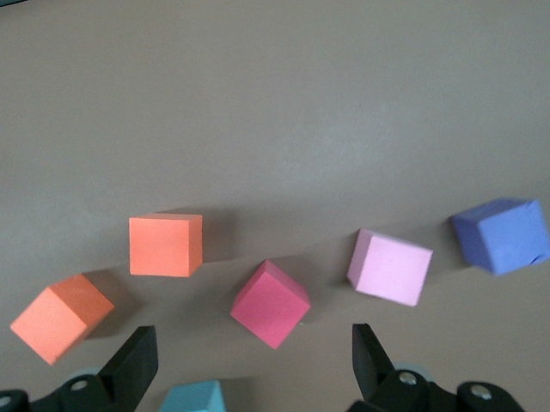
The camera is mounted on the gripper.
Question: A box must be placed so both the red block at x=269, y=304 and the purple block at x=392, y=268 are to its right in the image. Which one should it sit just beside, the purple block at x=392, y=268 or the red block at x=269, y=304?
a) the purple block
b) the red block
Answer: b) the red block

Question: If the purple block at x=392, y=268 tows the red block at x=269, y=304 behind it, which way is the pair heading in the image, left or right?
a) left
b) right
Answer: b) right

